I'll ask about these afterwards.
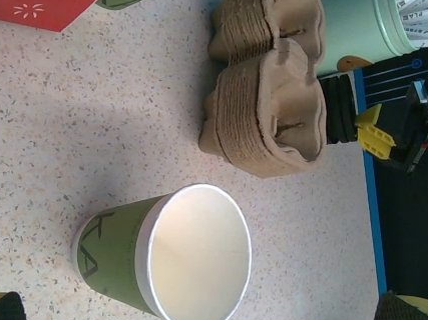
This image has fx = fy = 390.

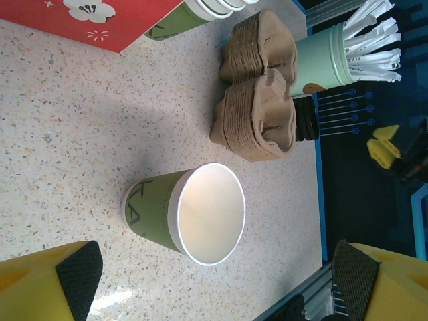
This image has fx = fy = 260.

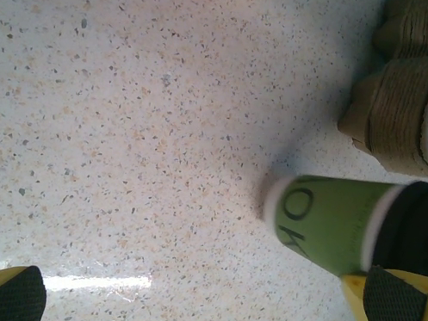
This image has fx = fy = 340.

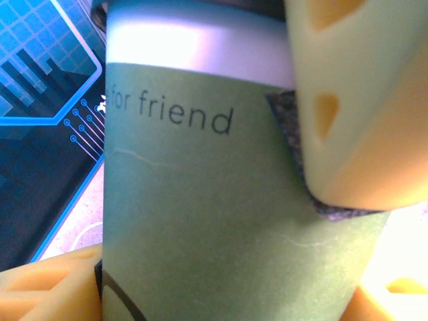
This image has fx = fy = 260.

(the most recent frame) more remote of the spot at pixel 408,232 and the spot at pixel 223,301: the spot at pixel 408,232
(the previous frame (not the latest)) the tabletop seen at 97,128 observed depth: 210 mm
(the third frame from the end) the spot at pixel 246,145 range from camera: 336 mm
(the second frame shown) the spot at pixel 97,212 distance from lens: 258 mm
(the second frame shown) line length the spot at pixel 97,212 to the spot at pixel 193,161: 144 mm
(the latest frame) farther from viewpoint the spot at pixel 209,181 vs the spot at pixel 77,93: the spot at pixel 77,93
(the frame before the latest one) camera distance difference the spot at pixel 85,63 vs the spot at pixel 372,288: 109 mm
